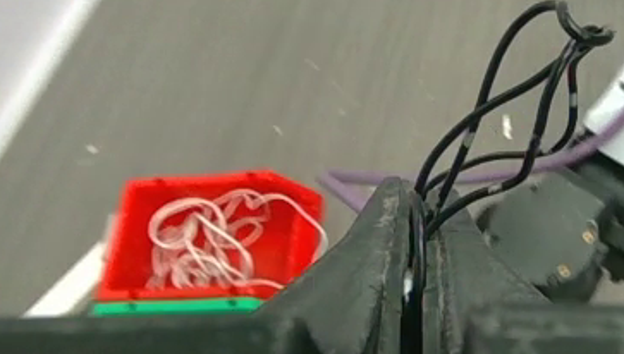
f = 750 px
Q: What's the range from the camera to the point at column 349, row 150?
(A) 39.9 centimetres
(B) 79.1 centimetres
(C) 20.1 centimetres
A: B
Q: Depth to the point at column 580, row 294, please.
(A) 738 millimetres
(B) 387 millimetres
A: B
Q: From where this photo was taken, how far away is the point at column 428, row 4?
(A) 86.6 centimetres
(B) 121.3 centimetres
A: A
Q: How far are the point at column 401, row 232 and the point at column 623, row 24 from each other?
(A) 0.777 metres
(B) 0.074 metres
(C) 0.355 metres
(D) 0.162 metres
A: A
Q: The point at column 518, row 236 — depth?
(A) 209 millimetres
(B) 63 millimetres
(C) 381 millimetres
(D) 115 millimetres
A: C
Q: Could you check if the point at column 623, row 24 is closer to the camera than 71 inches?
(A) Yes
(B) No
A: A
